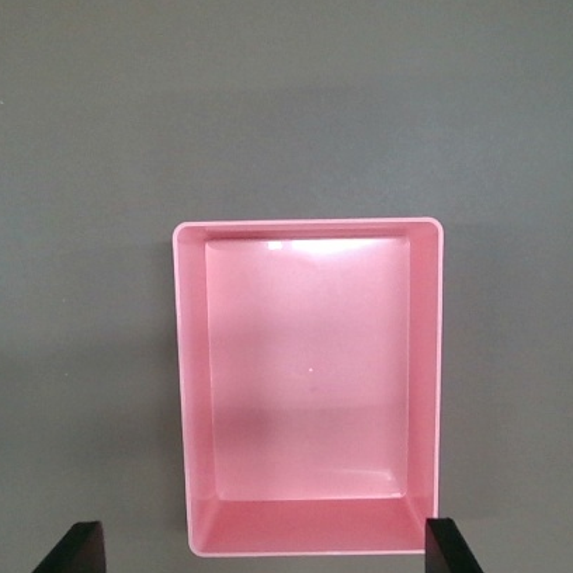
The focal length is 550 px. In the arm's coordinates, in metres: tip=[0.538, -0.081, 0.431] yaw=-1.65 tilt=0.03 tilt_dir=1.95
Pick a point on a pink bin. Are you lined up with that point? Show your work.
Pink bin: at (308, 320)
Spot straight below the gripper: (299, 333)
Offset right in the image ≈ 0.009 m
Offset up in the image ≈ 0.014 m
Image right, in the arm's axes = (cos(yaw), sin(yaw)) = (cos(-1.65), sin(-1.65)) = (-0.079, -0.997)
Image up, in the arm's axes = (-sin(yaw), cos(yaw)) = (0.997, -0.079)
Move = offset right * image right + offset up * image up = 0.009 * (-0.079, -0.997) + 0.014 * (0.997, -0.079) = (0.013, -0.010) m
New position = tip + move = (0.538, -0.081) + (0.013, -0.010) = (0.551, -0.091) m
Distance to move = sqrt(0.013^2 + (-0.010)^2) = 0.016 m
Lined up (within 0.02 m)? 0.016 < 0.02, so yes
